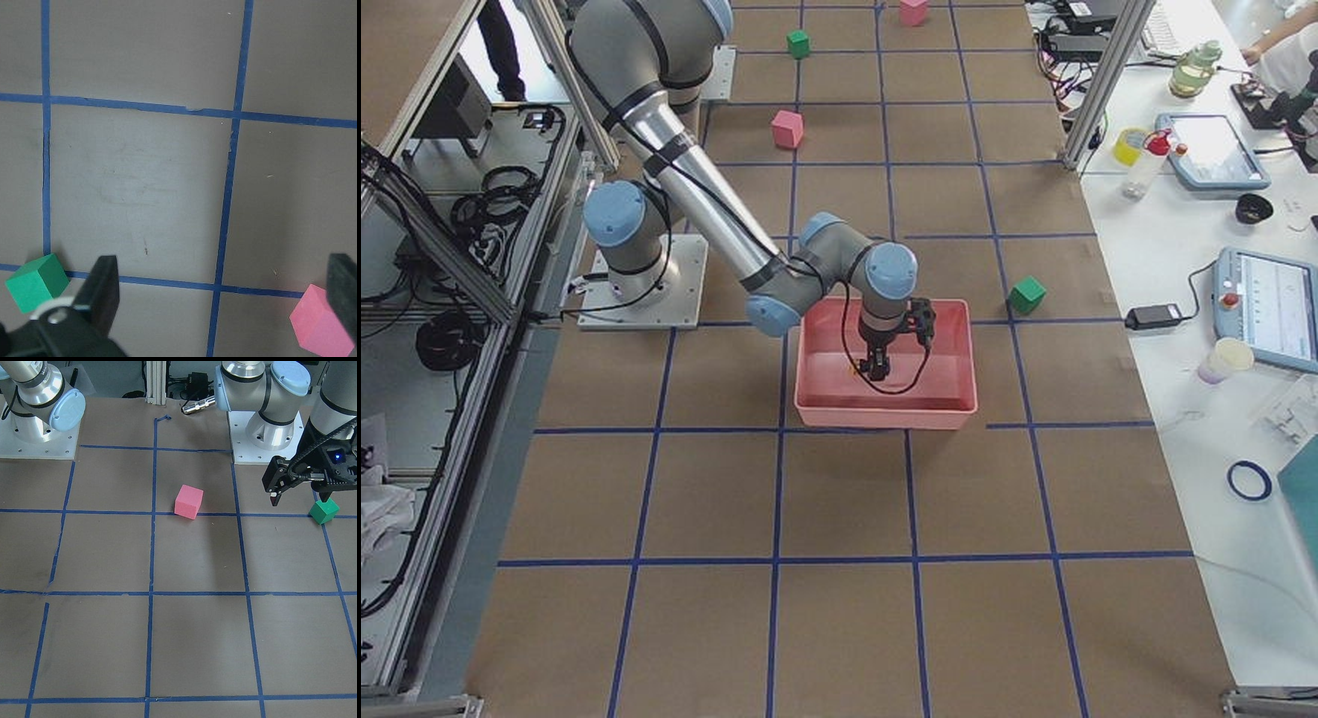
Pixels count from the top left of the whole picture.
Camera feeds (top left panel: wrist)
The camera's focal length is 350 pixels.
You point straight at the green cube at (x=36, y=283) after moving 213 millimetres left and 142 millimetres down.
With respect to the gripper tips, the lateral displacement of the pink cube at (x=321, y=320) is 129 millimetres right.
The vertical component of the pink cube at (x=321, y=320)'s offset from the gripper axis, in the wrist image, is 177 millimetres down.
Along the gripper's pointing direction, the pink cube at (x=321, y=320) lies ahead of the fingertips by 217 millimetres.
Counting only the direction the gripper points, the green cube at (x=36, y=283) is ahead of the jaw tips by 235 millimetres.
